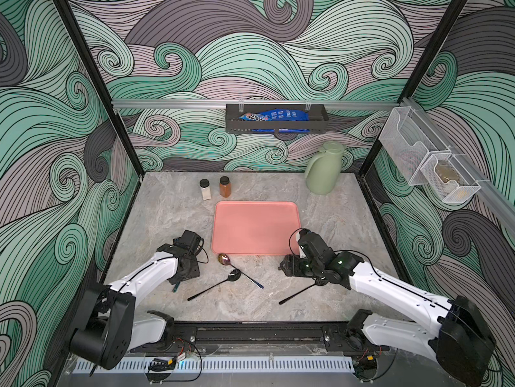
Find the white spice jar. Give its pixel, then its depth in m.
(204, 183), 1.059 m
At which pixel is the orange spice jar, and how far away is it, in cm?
(225, 185), 107.7 cm
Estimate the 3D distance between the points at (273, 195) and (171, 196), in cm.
49.8
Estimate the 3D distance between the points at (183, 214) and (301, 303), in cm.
61.0
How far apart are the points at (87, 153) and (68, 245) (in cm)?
32.9
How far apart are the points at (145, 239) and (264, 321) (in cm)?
57.0
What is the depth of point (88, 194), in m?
0.861
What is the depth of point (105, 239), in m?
0.966
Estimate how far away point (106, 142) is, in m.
0.973
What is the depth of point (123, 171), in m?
1.113
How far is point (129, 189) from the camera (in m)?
1.164
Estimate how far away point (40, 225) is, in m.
0.652
